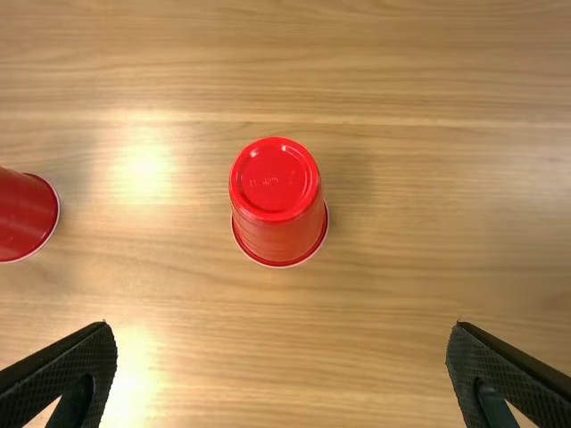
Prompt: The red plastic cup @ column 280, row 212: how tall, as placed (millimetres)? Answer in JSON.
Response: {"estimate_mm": 113}

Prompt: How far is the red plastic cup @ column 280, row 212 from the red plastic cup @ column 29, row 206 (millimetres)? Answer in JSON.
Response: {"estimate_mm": 255}

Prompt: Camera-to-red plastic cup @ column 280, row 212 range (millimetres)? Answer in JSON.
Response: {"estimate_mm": 232}

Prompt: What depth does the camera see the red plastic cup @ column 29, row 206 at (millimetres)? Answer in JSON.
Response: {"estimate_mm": 325}

